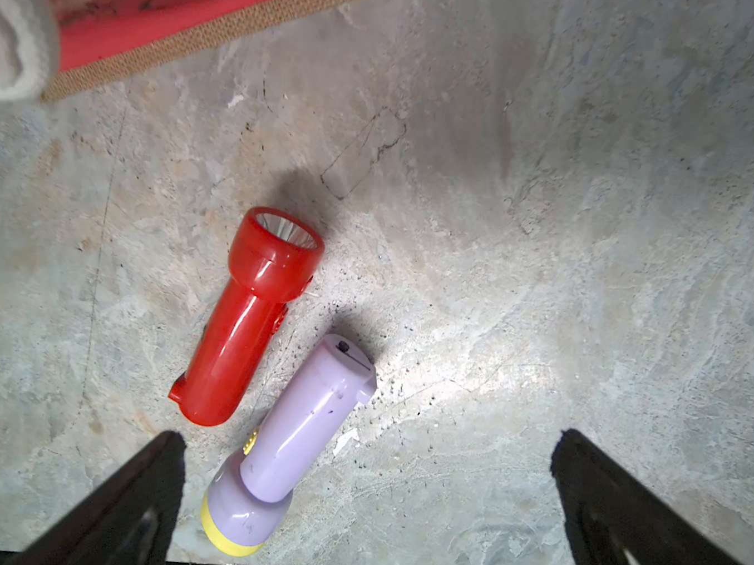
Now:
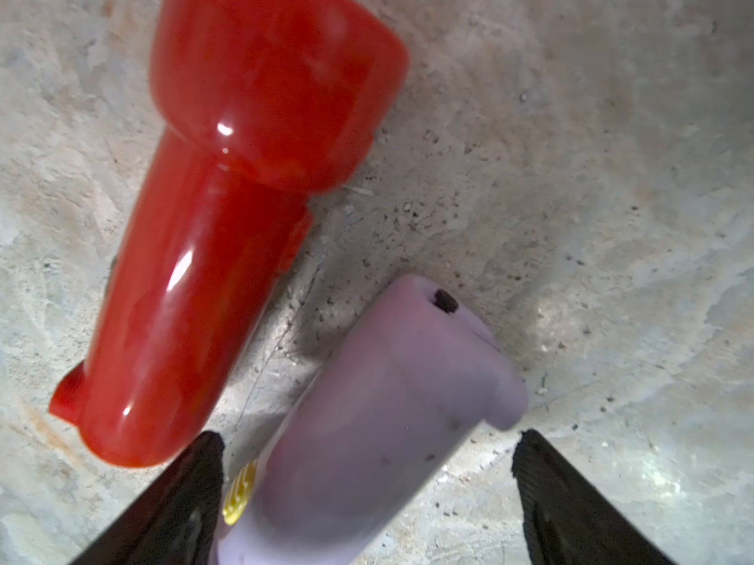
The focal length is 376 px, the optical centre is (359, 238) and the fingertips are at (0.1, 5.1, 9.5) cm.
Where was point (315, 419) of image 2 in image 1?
[286, 400]
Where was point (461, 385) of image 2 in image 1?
[345, 381]
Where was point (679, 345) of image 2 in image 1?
[459, 370]
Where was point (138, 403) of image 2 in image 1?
[211, 392]
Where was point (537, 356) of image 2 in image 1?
[397, 375]
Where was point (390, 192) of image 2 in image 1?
[326, 295]
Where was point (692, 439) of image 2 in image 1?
[473, 419]
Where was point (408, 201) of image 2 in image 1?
[334, 299]
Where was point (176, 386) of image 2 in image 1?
[228, 384]
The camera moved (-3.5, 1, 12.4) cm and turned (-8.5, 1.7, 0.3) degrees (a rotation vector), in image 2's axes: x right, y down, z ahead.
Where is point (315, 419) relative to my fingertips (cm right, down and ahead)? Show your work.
In image 1: (286, 400)
Lens distortion: small, but non-square pixels can throw off triangulation
Depth: about 9.3 cm
Right of the camera: about -1.1 cm
Down from the camera: about 4.2 cm
Offset = (right, down, depth) - fingertips = (-1.1, 4.2, 9.3) - (0.1, 5.1, 9.5) = (-1.2, -0.9, -0.2) cm
Between the fingers? yes
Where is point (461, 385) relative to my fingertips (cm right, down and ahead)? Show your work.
In image 1: (345, 381)
Lens distortion: small
Without the rotation = (345, 381) rotated by (8.5, -1.7, -0.3) degrees = (335, 320)
Parallax in x = 335 - 461 = -126 px
Pixels from centre = 335 - 359 = -24 px
Depth = (focal length * move right - pixels from centre * move ahead) / parallax = (376 * (-3.5) - (-24) * 12.4) / (-126) = (-1316 - (-297.6)) / (-126) = -1018.4 / (-126) = 8.1 cm
Right of the camera: about 2.2 cm
Down from the camera: about 3.0 cm
Offset = (right, down, depth) - fingertips = (2.2, 3.0, 8.1) - (0.1, 5.1, 9.5) = (2.1, -2.1, -1.4) cm
Between the fingers? no
